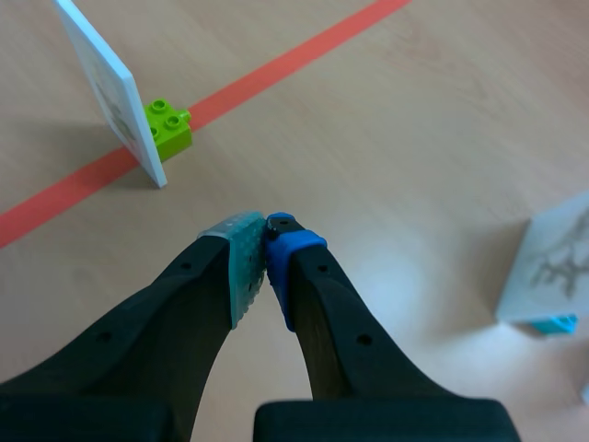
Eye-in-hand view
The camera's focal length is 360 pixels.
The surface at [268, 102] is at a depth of 0.279 m.
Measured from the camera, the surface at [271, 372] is 0.206 m away.
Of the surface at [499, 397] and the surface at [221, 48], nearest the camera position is the surface at [499, 397].
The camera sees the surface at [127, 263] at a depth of 0.220 m.
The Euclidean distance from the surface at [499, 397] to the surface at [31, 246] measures 0.299 m.
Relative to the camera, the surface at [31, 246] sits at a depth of 0.217 m.
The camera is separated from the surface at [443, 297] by 0.236 m.
